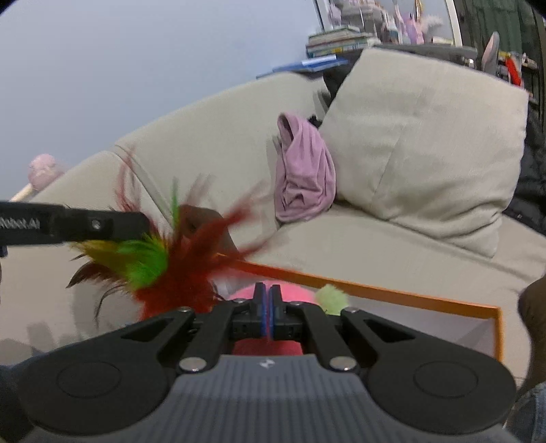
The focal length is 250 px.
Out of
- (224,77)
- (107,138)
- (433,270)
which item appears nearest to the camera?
(433,270)

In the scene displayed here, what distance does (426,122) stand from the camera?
35.5 cm

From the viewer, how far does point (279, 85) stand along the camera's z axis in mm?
594

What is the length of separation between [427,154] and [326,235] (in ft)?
0.74

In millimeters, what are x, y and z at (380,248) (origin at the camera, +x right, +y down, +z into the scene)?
(174, 22, 369)

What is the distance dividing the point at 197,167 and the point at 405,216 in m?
0.37

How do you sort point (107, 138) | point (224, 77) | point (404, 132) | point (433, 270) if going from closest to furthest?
1. point (433, 270)
2. point (404, 132)
3. point (107, 138)
4. point (224, 77)

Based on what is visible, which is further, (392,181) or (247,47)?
(247,47)

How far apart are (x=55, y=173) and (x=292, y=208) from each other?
47.8 cm

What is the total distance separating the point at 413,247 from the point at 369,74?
15.12 inches

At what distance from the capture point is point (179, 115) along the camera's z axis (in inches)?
17.94

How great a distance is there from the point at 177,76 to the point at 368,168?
55.0 centimetres

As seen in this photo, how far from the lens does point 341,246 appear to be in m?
0.40

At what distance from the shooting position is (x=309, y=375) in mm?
54

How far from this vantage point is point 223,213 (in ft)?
1.48

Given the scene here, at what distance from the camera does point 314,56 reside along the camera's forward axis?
89.4 cm

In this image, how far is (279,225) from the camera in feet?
1.79

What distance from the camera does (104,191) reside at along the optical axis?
0.35m

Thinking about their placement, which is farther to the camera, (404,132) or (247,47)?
(247,47)

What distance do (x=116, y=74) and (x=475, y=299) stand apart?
828mm

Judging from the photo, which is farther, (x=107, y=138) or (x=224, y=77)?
(x=224, y=77)

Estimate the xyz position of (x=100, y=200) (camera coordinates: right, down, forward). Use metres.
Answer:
(-0.260, -0.053, 0.341)

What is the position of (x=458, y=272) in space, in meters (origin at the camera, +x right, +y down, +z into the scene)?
(0.271, 0.055, 0.288)
